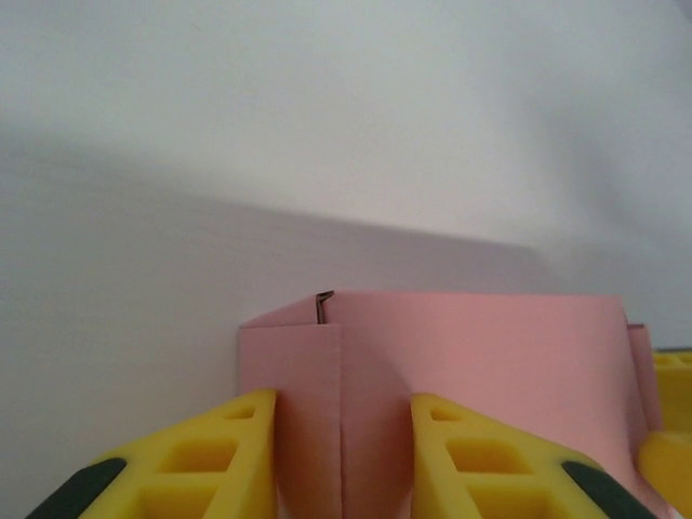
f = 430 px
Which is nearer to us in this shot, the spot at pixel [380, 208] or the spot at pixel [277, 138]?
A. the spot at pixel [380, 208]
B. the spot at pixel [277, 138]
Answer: B
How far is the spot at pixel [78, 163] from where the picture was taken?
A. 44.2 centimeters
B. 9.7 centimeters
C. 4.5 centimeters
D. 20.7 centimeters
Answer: B
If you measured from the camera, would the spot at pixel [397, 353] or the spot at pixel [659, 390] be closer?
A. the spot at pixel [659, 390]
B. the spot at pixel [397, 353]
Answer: B
